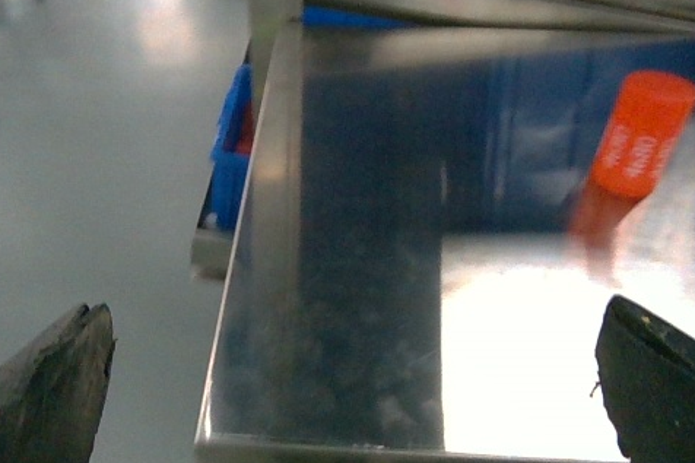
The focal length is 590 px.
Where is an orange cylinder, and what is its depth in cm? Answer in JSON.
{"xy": [656, 102], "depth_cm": 39.4}
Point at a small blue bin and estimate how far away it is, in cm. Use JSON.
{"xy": [231, 165], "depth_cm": 96.5}
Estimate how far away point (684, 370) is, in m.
0.078
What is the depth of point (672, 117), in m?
0.396
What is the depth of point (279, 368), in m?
0.310
